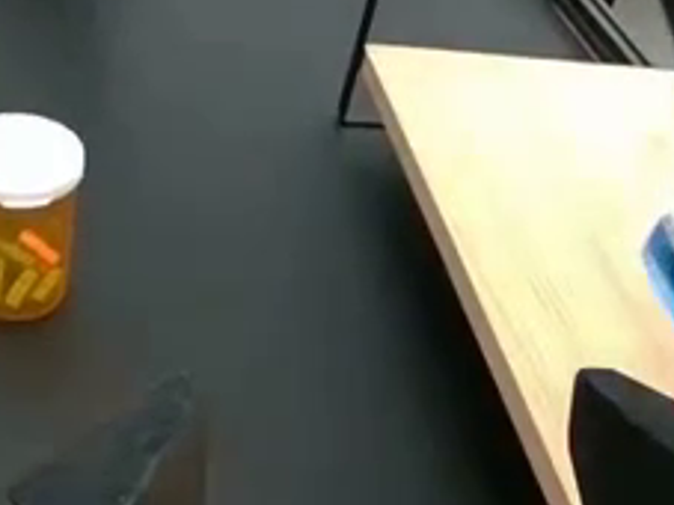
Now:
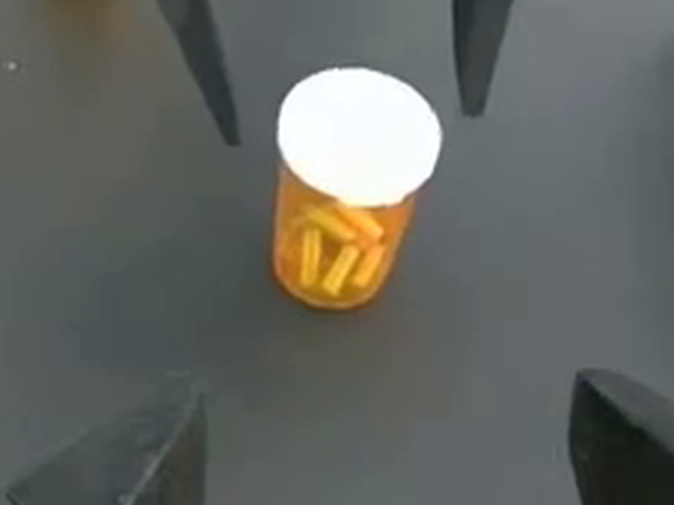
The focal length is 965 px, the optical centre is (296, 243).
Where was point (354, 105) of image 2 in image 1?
[18, 136]
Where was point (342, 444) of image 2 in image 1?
[22, 424]
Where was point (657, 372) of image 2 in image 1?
[297, 359]
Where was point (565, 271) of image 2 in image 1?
[223, 290]
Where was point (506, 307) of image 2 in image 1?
[171, 317]
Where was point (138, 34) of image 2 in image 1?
out of view
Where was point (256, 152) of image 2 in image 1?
out of view
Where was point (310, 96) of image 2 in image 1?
out of view
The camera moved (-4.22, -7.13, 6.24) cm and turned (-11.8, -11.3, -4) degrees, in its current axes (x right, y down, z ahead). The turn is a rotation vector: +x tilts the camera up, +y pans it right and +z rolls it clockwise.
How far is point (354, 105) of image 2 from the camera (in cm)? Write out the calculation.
In image 1: (18, 136)
Lens distortion: small
Without the rotation = (18, 136) rotated by (11.8, 11.3, 4) degrees = (223, -79)
Disparity in y = -79 - 105 = -184 px
Pixels from centre = -79 - 243 = -322 px
Depth = (focal length * move down - pixels from centre * move ahead) / disparity = (965 * (-7.13) - (-322) * 6.24) / (-184) = (-6880.45 - (-2009.28)) / (-184) = -4871.17 / (-184) = 26.5 cm
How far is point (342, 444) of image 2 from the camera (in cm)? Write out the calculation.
In image 1: (22, 424)
Lens distortion: small
Without the rotation = (22, 424) rotated by (11.8, 11.3, 4) degrees = (218, 208)
Disparity in y = 208 - 444 = -236 px
Pixels from centre = 208 - 243 = -35 px
Depth = (focal length * move down - pixels from centre * move ahead) / disparity = (965 * (-7.13) - (-35) * 6.24) / (-236) = (-6880.45 - (-218.4)) / (-236) = -6662.05 / (-236) = 28.2 cm
